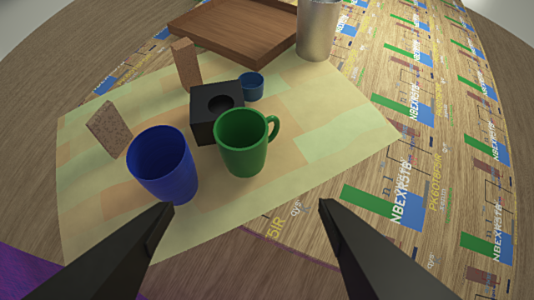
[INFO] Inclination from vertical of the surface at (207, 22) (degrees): 90
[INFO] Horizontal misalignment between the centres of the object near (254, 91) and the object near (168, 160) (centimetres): 23.7
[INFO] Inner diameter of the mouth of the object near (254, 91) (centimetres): 5.0
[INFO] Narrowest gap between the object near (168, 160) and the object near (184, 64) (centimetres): 16.8
